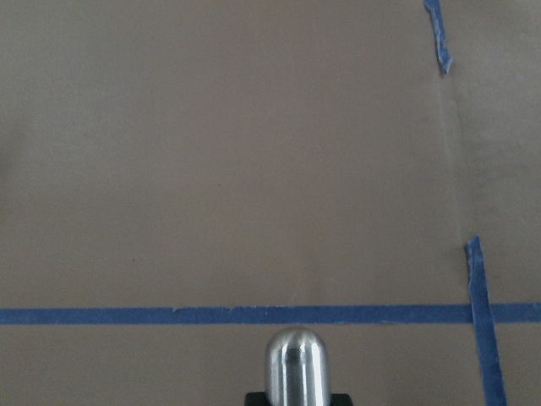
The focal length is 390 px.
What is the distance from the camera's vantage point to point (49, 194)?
10.75 inches

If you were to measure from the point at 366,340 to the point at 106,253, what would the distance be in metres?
0.167

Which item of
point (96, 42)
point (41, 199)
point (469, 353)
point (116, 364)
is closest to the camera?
point (469, 353)

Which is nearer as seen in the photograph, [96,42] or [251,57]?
[251,57]

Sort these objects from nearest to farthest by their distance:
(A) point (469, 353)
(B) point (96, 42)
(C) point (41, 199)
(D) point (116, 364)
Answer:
(A) point (469, 353)
(D) point (116, 364)
(C) point (41, 199)
(B) point (96, 42)

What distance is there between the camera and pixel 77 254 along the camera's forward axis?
0.255m

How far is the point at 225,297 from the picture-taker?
231 mm

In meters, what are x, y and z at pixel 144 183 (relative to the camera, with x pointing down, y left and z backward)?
(-0.014, 0.085, -0.263)

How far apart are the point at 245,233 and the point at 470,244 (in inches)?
5.04

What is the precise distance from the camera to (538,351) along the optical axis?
0.196 meters

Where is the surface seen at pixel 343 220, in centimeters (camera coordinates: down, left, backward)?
(0.9, -4.3, -23.3)

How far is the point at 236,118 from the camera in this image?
26.6 centimetres

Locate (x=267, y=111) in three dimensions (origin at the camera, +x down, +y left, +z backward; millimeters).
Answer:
(-63, 2, -264)

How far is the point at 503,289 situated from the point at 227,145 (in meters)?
0.181

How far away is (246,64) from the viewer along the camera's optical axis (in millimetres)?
278

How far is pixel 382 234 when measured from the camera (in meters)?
0.226

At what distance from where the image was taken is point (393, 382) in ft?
0.664

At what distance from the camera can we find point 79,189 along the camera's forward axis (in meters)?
0.270

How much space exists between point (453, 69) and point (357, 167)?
90 mm

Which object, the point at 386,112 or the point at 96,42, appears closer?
the point at 386,112

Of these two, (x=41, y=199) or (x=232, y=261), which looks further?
(x=41, y=199)

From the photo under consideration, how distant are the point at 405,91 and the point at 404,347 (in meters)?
0.155

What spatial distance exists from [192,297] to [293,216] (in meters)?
0.078
